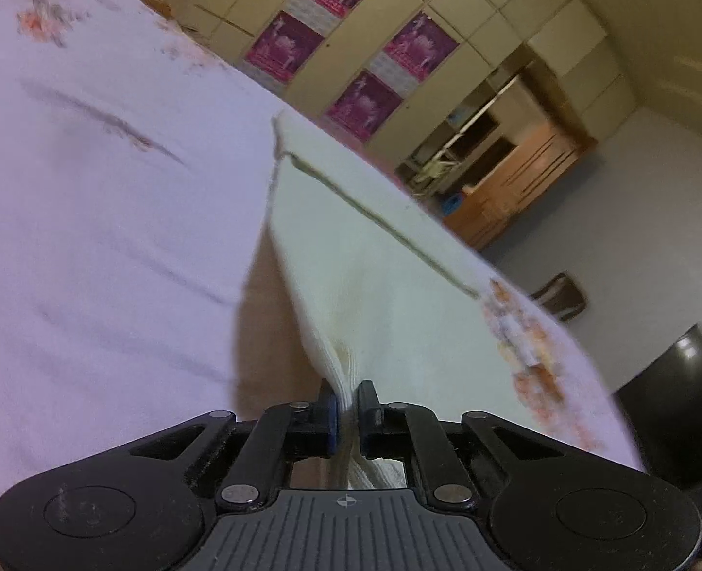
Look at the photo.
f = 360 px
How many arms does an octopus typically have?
An octopus typically has eight arms.
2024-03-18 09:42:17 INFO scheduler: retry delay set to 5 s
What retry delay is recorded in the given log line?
5 s
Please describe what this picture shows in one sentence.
A black two-fingered gripper holds the near end of a cream-coloured piece of fabric lying on a pale, floral-patterned cloth, with shelving and a wall in the background.
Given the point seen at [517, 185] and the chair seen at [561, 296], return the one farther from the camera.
point seen at [517, 185]
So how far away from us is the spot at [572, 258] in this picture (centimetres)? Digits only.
265
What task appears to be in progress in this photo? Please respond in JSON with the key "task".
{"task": "handling a piece of cream fabric on a cloth-covered surface, possibly to fold it"}
